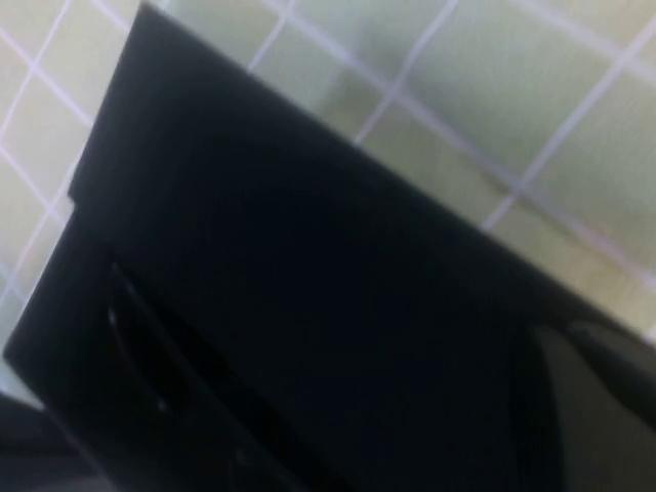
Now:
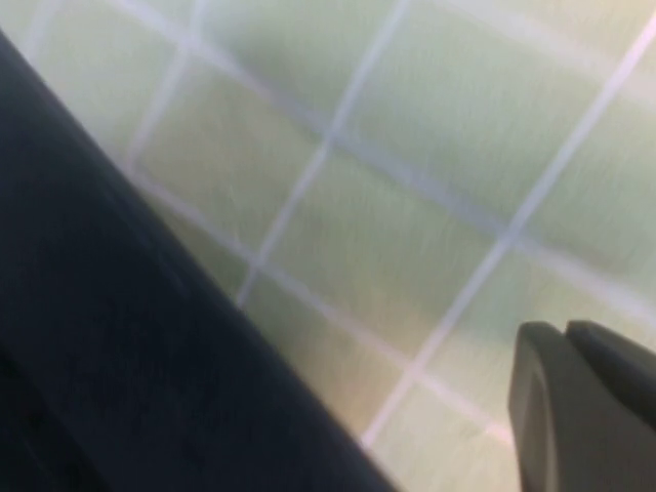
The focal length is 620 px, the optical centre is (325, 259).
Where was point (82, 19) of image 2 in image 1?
[296, 66]
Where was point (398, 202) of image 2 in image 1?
[574, 261]
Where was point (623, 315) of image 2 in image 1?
out of view
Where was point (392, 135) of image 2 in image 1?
[575, 200]
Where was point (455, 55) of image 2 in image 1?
[647, 137]
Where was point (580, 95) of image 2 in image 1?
out of view
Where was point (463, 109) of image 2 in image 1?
[650, 185]
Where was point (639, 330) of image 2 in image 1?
out of view
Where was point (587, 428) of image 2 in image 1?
on the gripper
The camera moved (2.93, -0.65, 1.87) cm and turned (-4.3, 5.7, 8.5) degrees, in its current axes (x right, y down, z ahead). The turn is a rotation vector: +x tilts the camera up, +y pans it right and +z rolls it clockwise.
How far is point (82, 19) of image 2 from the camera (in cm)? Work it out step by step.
Same point in image 1: (296, 66)
Lens distortion: small
With the camera's turn undone = (296, 66) rotated by (4.3, -5.7, -8.5) degrees = (199, 22)
Disparity in x = 199 - 82 = 117 px
Pixels from centre = 199 - 325 = -126 px
Depth = (focal length × move right - pixels from centre × move ahead) / disparity = (620 × 2.93 - (-126) × 1.87) / 117 = (1816.6 - (-235.62)) / 117 = 2052.22 / 117 = 17.5 cm
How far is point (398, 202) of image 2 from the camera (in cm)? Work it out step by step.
Same point in image 1: (574, 261)
Lens distortion: small
With the camera's turn undone = (574, 261) rotated by (4.3, -5.7, -8.5) degrees = (500, 184)
Disparity in x = 500 - 398 = 102 px
Pixels from centre = 500 - 325 = 175 px
Depth = (focal length × move right - pixels from centre × move ahead) / disparity = (620 × 2.93 - 175 × 1.87) / 102 = (1816.6 - 327.25) / 102 = 1489.35 / 102 = 14.6 cm
